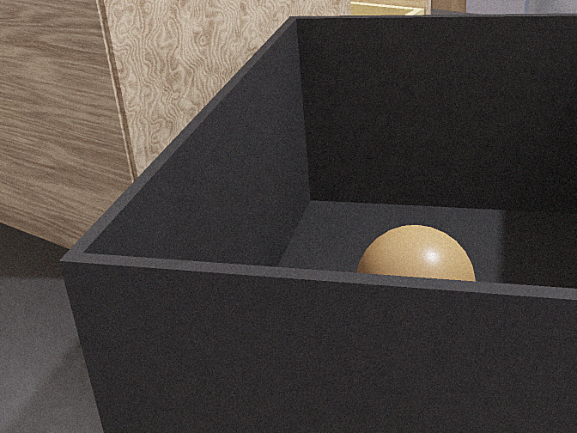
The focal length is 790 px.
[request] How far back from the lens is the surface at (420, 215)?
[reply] The surface at (420, 215) sits about 27 inches away.
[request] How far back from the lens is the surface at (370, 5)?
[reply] The surface at (370, 5) sits about 37 inches away.
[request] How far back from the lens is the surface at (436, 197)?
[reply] The surface at (436, 197) sits about 27 inches away.
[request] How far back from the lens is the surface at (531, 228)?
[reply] The surface at (531, 228) sits about 26 inches away.
